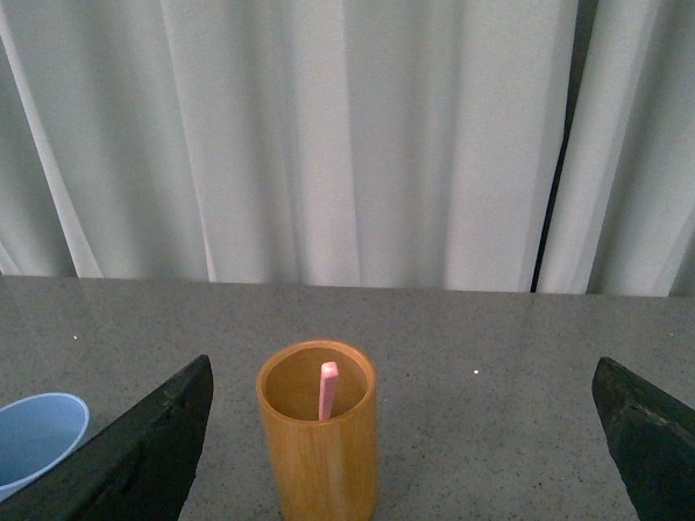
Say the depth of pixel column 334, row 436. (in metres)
Roughly 0.286m.
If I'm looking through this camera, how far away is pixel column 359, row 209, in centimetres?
Roughly 59.0cm.
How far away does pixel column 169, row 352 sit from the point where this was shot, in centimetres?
Roughly 53.8cm.
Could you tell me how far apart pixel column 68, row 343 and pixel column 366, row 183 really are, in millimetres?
Roughly 408mm.
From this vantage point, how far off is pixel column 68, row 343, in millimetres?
Roughly 557mm.
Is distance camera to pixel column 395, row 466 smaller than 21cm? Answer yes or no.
No.
